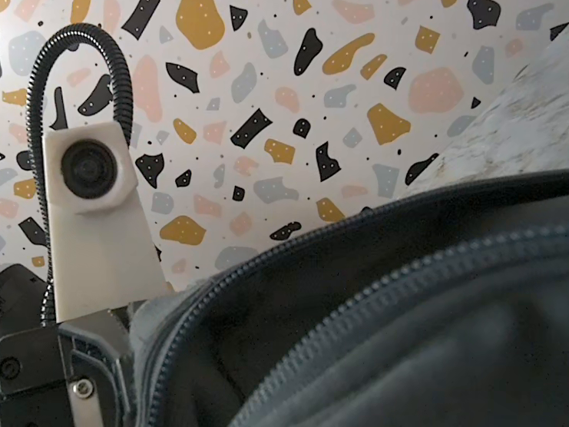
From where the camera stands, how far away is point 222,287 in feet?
0.375

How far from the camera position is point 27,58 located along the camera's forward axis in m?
0.627

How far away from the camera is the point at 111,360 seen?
14.1 centimetres

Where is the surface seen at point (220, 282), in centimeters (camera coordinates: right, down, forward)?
(-1.5, 1.5, 11.5)

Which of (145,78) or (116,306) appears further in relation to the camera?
(145,78)

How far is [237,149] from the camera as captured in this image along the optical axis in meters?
0.675

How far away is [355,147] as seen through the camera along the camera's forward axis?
682 millimetres

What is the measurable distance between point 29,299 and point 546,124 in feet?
1.460

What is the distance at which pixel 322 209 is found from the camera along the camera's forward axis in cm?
70.2

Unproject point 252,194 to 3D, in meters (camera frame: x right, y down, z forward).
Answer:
(-0.048, -0.021, 0.693)

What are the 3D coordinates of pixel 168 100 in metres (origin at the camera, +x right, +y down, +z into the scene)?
(-0.152, -0.132, 0.654)

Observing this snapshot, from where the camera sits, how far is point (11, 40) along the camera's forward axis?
0.620m

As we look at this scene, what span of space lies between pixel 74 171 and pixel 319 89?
495 millimetres

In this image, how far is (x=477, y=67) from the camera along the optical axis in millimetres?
662

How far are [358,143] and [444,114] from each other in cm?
10.6

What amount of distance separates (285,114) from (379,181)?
14.6cm

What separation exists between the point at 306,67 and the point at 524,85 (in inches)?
9.20

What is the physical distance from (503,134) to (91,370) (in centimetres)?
47.3

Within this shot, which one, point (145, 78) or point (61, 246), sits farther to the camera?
point (145, 78)

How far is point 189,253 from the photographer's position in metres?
0.711
